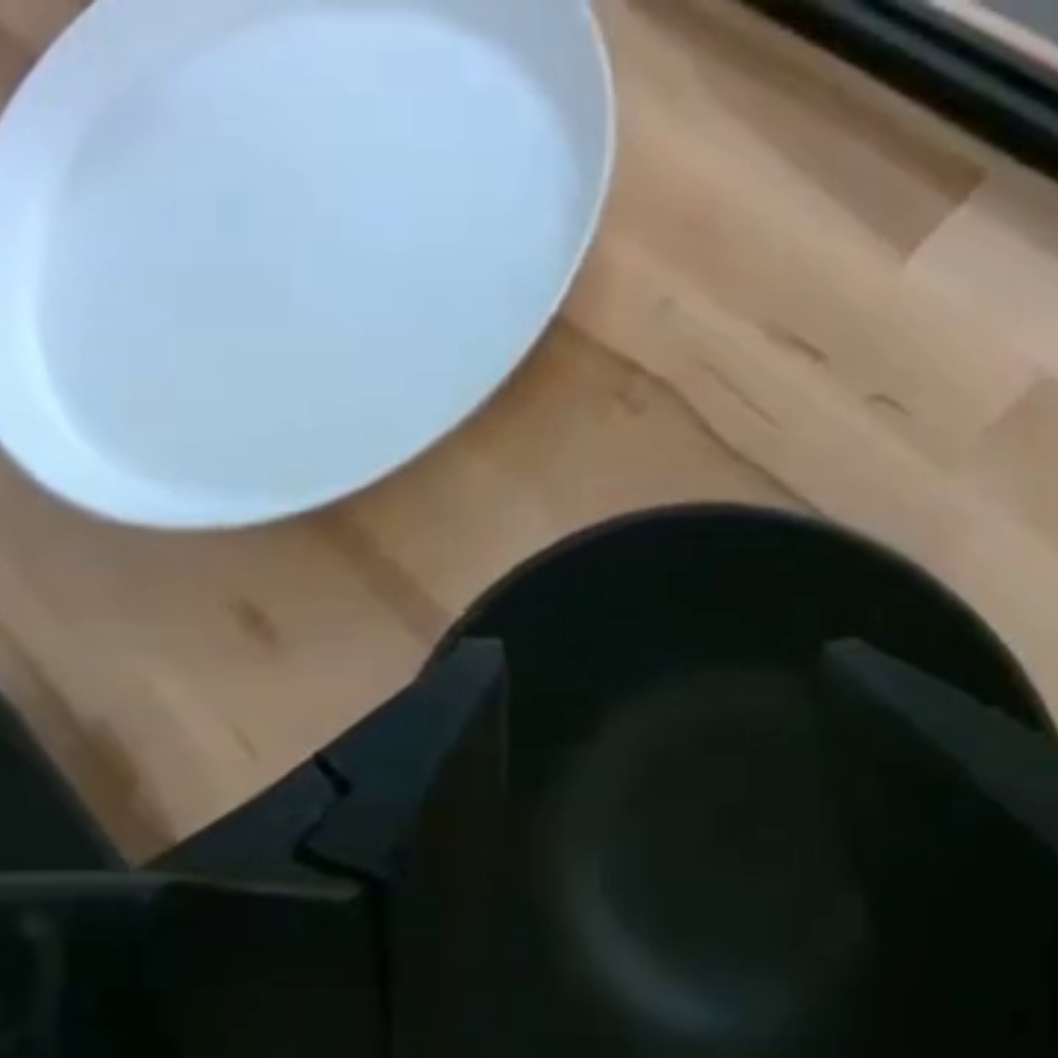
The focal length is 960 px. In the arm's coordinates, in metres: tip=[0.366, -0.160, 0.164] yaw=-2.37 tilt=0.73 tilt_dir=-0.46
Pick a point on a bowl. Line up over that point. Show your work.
Bowl: at (733, 794)
Where the gripper would land: (798, 778)
Offset right in the picture ≈ -0.017 m
Offset up in the picture ≈ -0.004 m
Picture right, in the arm's axes = (cos(yaw), sin(yaw)) = (cos(-2.37), sin(-2.37)) = (-0.717, -0.697)
Picture up, in the arm's axes = (-sin(yaw), cos(yaw)) = (0.697, -0.717)
Move = offset right × picture right + offset up × picture up = -0.017 × (-0.717, -0.697) + (-0.004) × (0.697, -0.717) = (0.009, 0.015) m
Goal = tip + move = (0.366, -0.160) + (0.009, 0.015) = (0.375, -0.145) m
Distance to move = √(0.009² + 0.015²) = 0.017 m
Already lined up (within 0.02 m)? 0.017 < 0.02, so yes
